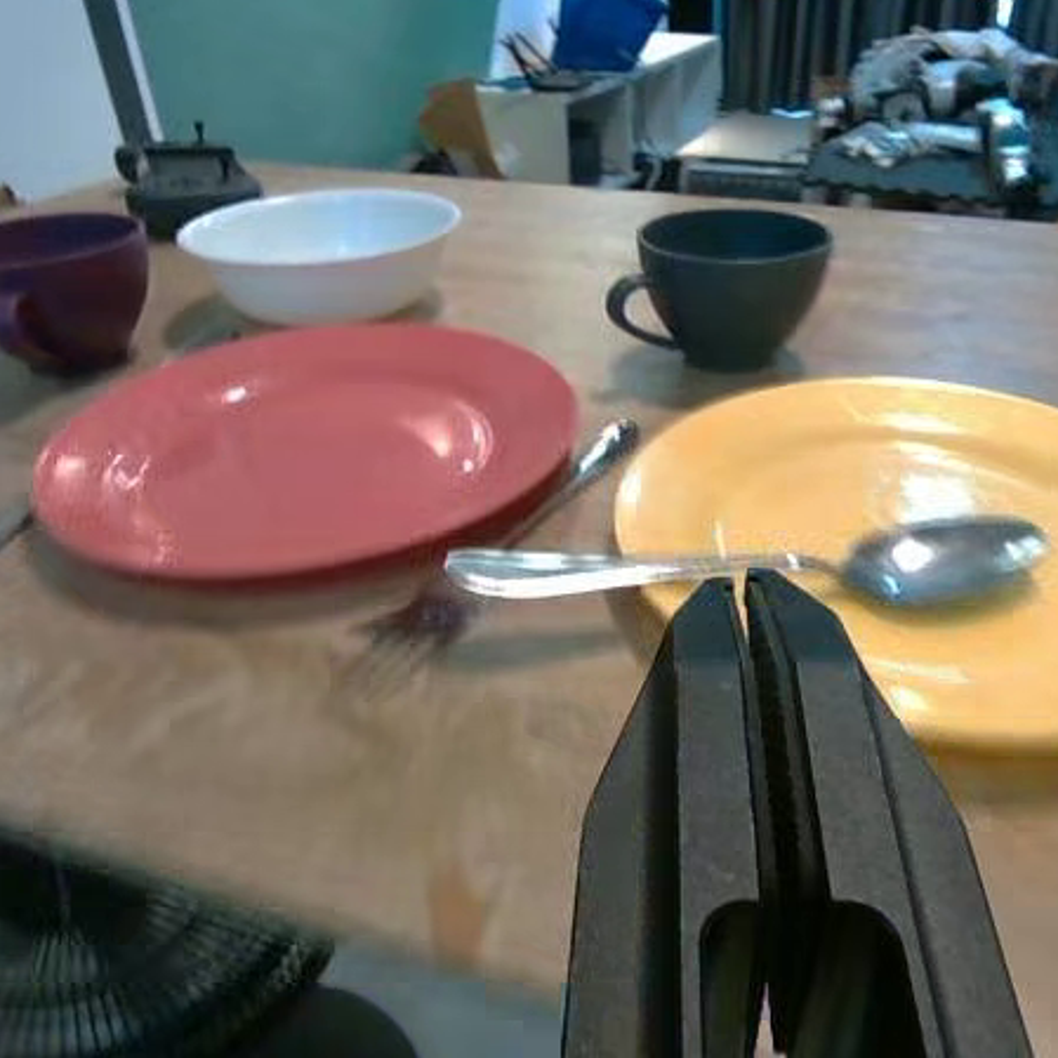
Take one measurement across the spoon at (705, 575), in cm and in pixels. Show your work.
True size ~ 18.1 cm
Edges: (471, 591), (1043, 554)
Apparent size = sqrt((1043 - 471)**2 + (591 - 554)**2) = 573 px
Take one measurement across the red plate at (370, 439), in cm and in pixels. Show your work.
True size ~ 20.4 cm
Edges: (33, 495), (572, 406)
Apparent size = sqrt((572 - 33)**2 + (495 - 406)**2) = 546 px
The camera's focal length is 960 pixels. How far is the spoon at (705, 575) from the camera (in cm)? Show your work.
Distance from the camera = focal length * true size / apparent size = 960 * 18.1 / 573 = 30.3 cm
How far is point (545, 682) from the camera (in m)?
0.288
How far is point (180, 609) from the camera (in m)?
0.324
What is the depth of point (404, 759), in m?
0.266
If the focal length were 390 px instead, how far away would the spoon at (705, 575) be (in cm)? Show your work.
Distance from the camera = focal length * true size / apparent size = 390 * 18.1 / 573 = 12.3 cm
